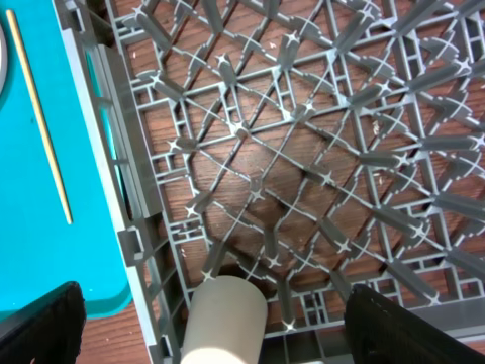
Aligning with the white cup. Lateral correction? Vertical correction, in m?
Translate 0.006 meters right and 0.144 meters down.
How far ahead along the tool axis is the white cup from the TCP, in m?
Roughly 0.129 meters.
